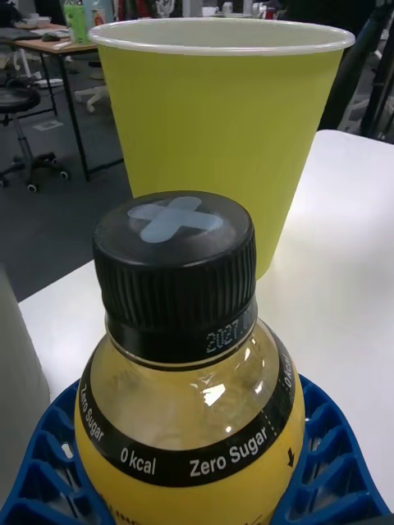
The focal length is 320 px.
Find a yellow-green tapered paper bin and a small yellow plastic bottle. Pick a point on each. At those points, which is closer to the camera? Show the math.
Yellow-green tapered paper bin: pixel (217, 124), depth ≈ 21.9 cm
Small yellow plastic bottle: pixel (189, 426), depth ≈ 8.1 cm
Comparison: 8.1 < 21.9
Closer: small yellow plastic bottle
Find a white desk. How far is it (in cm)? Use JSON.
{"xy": [345, 247], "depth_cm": 41.6}
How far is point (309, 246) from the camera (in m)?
0.42
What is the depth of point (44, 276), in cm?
139.0
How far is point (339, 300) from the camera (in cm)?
34.7
